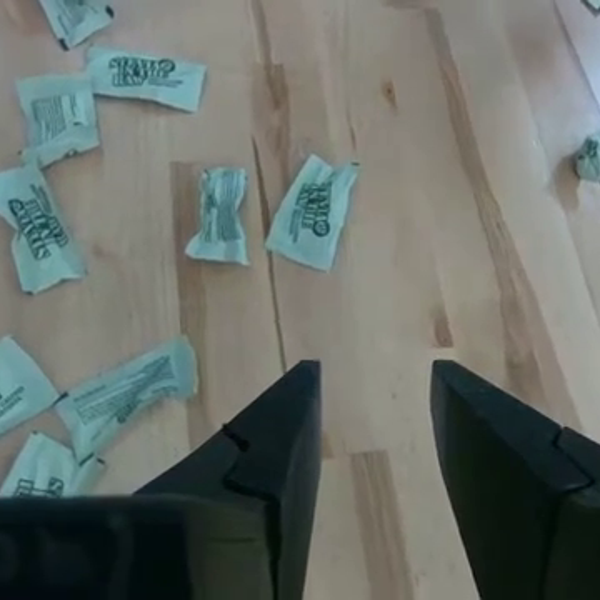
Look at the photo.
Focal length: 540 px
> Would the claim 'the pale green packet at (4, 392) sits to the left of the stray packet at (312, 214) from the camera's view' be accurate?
Yes.
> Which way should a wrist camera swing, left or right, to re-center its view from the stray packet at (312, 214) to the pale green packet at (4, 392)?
Left.
